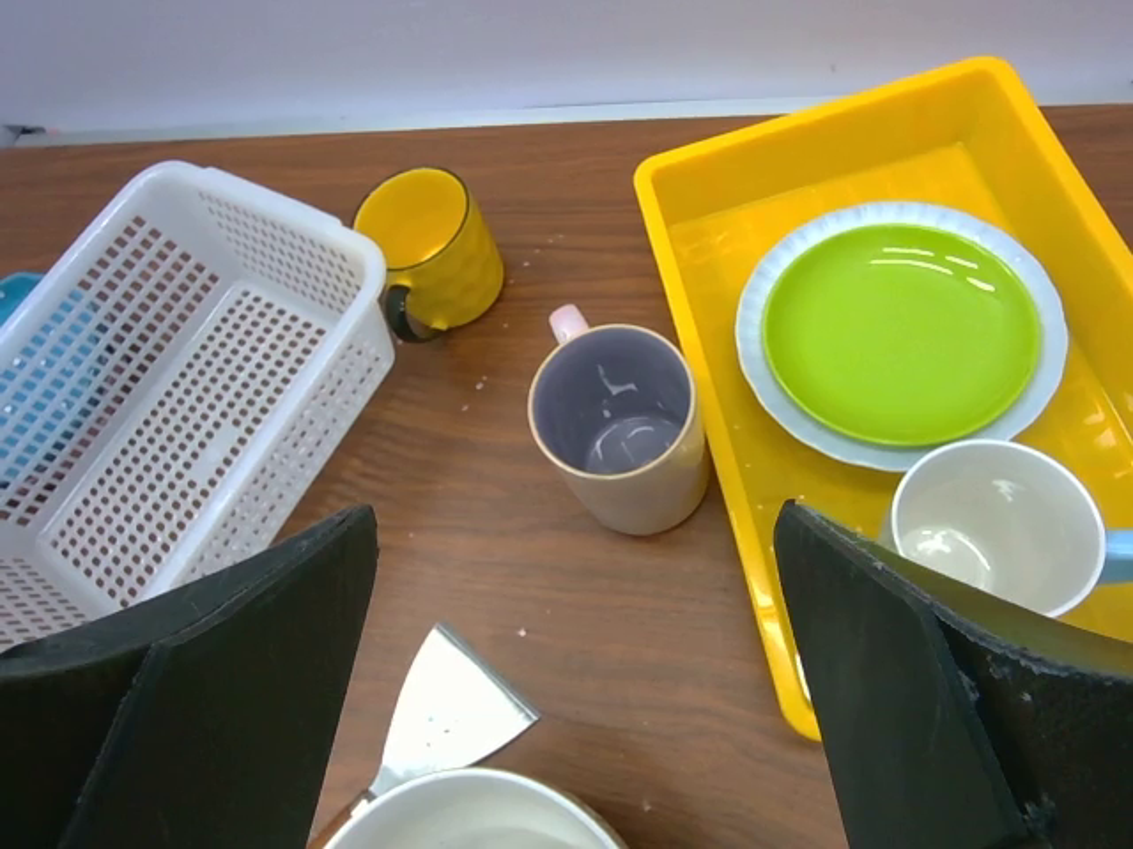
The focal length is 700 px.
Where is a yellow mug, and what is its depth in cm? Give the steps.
Pixel: (422, 216)
Endpoints: (395, 176), (460, 324)
Size in pixels = sqrt((460 - 395)^2 + (324 - 176)^2) = 162 px
Real size ≈ 11.2 cm
Distance = focal length * real size / size in pixels = 700 * 11.2 / 162 = 48.4 cm
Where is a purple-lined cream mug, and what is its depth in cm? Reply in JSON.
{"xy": [611, 402], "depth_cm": 41.9}
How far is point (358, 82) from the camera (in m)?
0.632
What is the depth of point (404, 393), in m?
0.519
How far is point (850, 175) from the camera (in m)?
0.495
